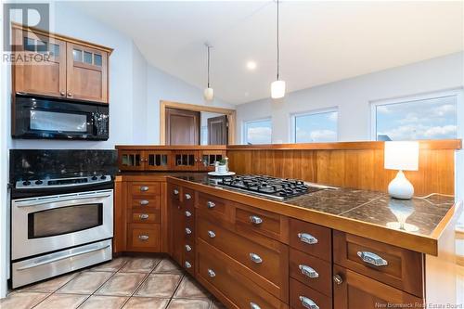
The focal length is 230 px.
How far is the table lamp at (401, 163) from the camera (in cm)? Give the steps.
Edges: (402, 140), (402, 199)
Real size ≈ 33.0 cm
Size in pixels = 199 - 140 = 59 px
Depth = focal length × real size / size in pixels = 230 × 33.0 / 59 = 128.6 cm
